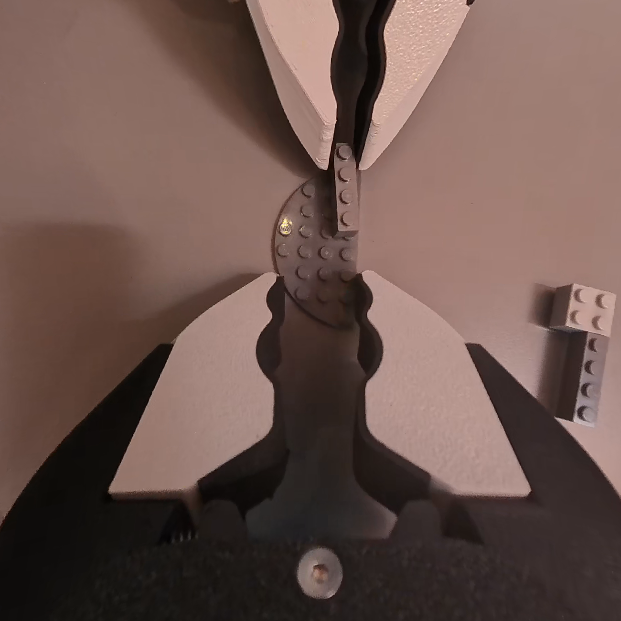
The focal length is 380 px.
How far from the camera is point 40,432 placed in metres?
0.14

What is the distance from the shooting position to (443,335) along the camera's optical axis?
96mm

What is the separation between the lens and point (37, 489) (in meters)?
0.06

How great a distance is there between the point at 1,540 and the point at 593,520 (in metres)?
0.09

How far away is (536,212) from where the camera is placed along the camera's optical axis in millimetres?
151

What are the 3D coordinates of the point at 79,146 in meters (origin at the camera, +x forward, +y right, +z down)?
(0.153, -0.091, -0.065)

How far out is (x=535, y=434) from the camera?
0.07 metres

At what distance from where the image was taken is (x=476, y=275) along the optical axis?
0.15 metres

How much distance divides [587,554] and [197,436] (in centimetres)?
6.4

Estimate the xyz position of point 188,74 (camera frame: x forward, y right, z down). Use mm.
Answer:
(156, -49, -97)

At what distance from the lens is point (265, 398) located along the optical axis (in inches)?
3.15

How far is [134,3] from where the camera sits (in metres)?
0.16

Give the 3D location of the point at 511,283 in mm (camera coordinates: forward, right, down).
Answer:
(149, 79, -11)

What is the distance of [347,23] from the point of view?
0.16 meters
